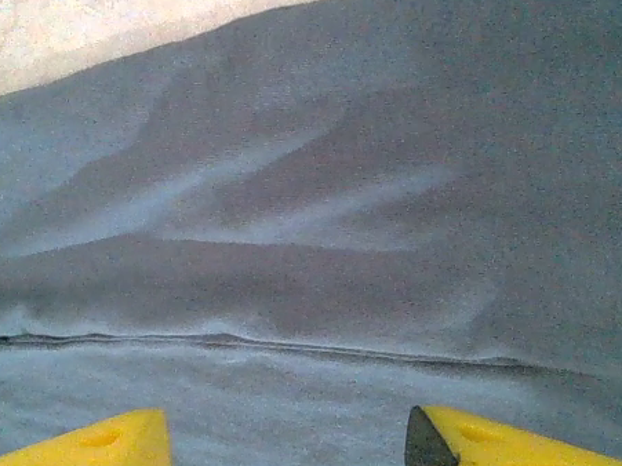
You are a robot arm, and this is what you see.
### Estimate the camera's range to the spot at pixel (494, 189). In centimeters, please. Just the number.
15.4

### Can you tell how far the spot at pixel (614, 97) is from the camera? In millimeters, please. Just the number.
136

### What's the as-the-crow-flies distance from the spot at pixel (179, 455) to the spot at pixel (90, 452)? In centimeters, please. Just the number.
19.2

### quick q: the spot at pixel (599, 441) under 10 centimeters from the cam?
No.

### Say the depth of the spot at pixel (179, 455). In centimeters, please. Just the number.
24.7

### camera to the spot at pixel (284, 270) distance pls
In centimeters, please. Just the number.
19.1

